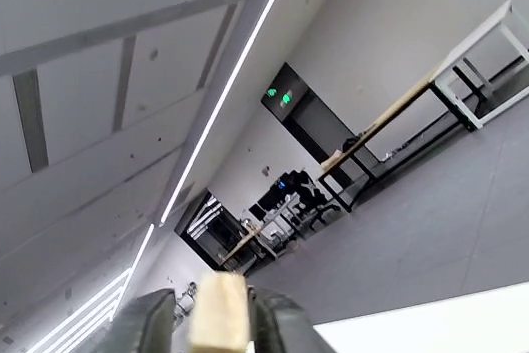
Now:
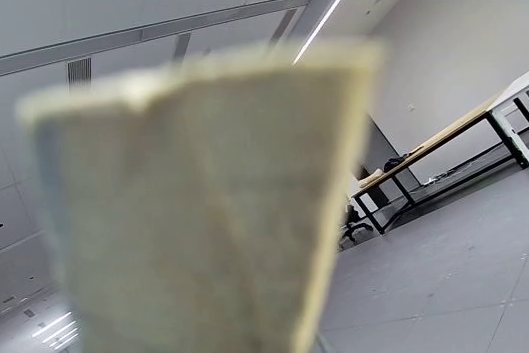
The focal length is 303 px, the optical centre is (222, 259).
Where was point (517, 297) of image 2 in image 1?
[478, 248]
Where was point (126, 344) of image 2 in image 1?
moved
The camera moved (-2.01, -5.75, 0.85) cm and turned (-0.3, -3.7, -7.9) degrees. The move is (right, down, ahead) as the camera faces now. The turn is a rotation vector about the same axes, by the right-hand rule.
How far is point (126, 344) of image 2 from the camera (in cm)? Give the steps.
Match in image 1: it moved, so can't triangulate
Depth ~ 5.6 cm
